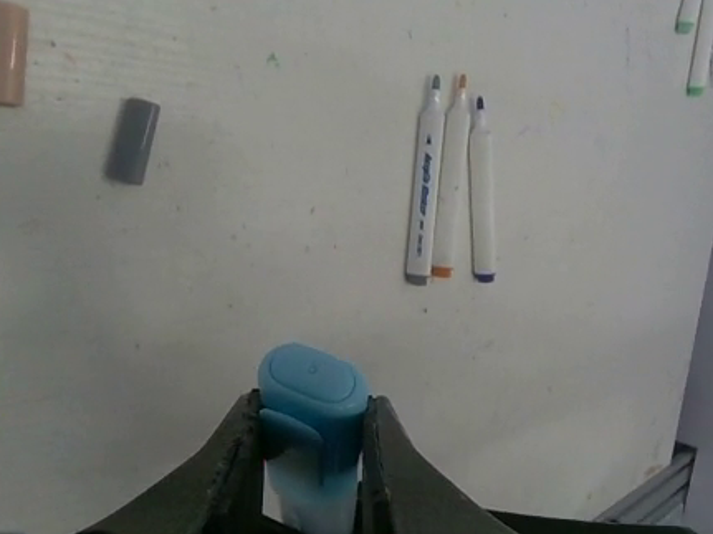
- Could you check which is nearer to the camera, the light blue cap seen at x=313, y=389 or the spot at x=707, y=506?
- the light blue cap seen at x=313, y=389
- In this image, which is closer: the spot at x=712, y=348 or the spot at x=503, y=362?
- the spot at x=503, y=362
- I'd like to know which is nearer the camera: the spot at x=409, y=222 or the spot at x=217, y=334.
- the spot at x=217, y=334
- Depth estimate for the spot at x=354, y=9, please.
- about 0.301 meters
